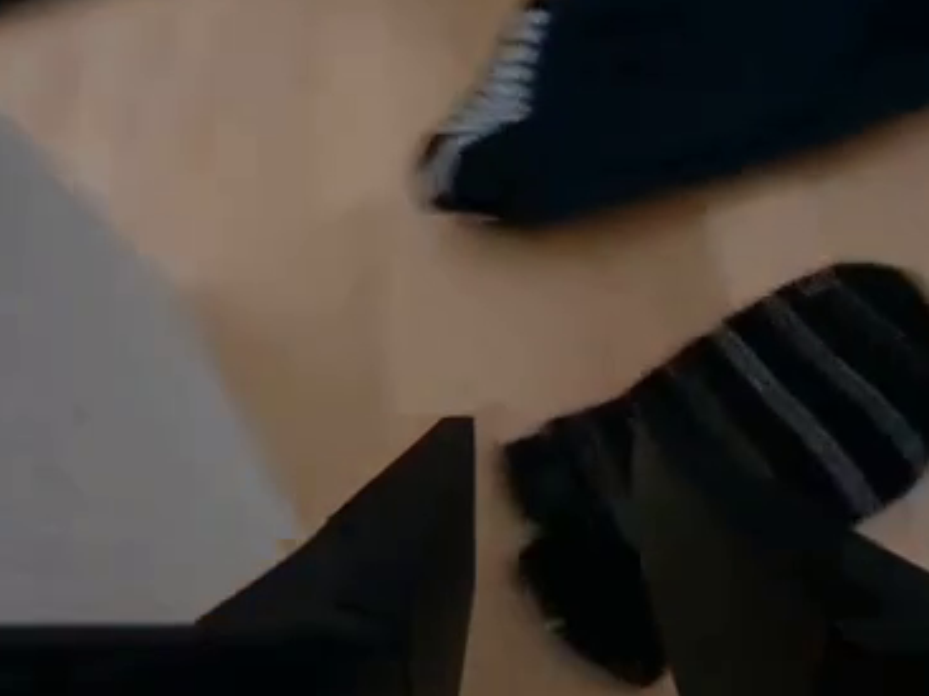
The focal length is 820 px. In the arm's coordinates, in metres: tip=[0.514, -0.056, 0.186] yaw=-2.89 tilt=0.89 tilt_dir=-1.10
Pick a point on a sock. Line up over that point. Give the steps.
Sock: pixel (818, 385)
Where the gripper would land: (660, 632)
Offset right in the image ≈ 0.057 m
Offset up in the image ≈ 0.069 m
Image right, in the arm's axes = (cos(yaw), sin(yaw)) = (cos(-2.89), sin(-2.89)) = (-0.969, -0.249)
Image up, in the arm's axes = (-sin(yaw), cos(yaw)) = (0.249, -0.969)
Move = offset right * image right + offset up * image up = 0.057 * (-0.969, -0.249) + 0.069 * (0.249, -0.969) = (-0.038, -0.081) m
New position = tip + move = (0.514, -0.056) + (-0.038, -0.081) = (0.476, -0.137) m
Length of the move = sqrt((-0.038)^2 + (-0.081)^2) = 0.089 m
Lined up before moving (within 0.02 m)? 0.089 >= 0.02, so no
